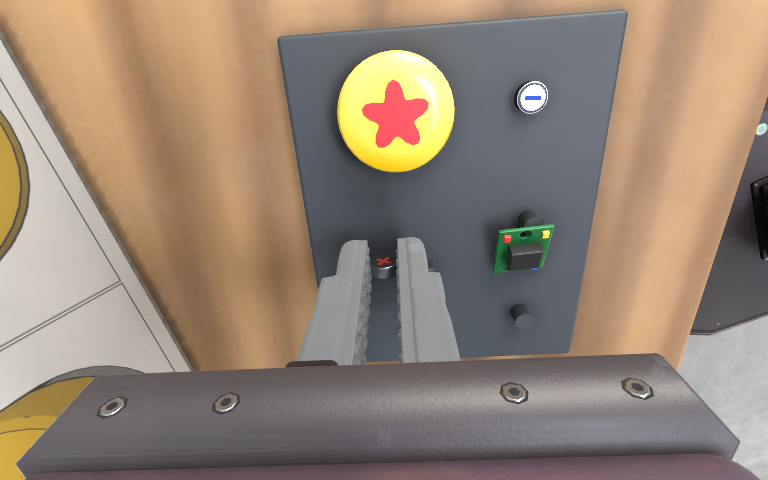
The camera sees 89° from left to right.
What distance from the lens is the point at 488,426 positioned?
62 mm

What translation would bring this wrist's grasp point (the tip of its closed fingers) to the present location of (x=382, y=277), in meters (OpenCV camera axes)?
(-0.001, 0.007, -0.003)

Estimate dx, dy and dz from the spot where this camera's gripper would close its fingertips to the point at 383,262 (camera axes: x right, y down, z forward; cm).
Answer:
(0.0, 0.1, -0.1)

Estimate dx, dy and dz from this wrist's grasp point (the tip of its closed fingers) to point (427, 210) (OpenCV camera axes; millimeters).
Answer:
(20, -22, 11)

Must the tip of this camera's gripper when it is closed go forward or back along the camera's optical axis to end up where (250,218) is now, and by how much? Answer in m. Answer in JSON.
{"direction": "forward", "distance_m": 0.019}

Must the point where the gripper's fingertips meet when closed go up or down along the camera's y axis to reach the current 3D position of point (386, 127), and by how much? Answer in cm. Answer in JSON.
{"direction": "up", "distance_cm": 4.9}

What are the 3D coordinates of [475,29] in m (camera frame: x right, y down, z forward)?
(0.034, -0.078, 0.144)

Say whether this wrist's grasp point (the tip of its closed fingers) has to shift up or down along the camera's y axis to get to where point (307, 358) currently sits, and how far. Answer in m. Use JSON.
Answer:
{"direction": "down", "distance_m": 0.021}

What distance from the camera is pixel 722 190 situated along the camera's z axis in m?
0.17

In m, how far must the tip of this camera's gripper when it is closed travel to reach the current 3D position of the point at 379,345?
0.07

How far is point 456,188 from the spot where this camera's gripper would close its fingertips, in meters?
0.04

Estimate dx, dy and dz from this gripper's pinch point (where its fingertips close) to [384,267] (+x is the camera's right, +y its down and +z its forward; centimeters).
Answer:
(0.0, 0.3, -0.5)

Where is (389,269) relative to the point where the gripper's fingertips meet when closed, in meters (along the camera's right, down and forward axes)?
(0.002, 0.004, -0.005)

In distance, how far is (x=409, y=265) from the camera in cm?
13.7

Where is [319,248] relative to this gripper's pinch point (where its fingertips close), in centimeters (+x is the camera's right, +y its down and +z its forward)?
(-3.0, -0.4, 2.0)

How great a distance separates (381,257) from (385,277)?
0.41 inches

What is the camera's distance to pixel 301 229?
0.18m

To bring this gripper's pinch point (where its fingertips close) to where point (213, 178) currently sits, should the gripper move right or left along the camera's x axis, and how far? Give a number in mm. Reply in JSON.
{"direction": "left", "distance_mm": 76}
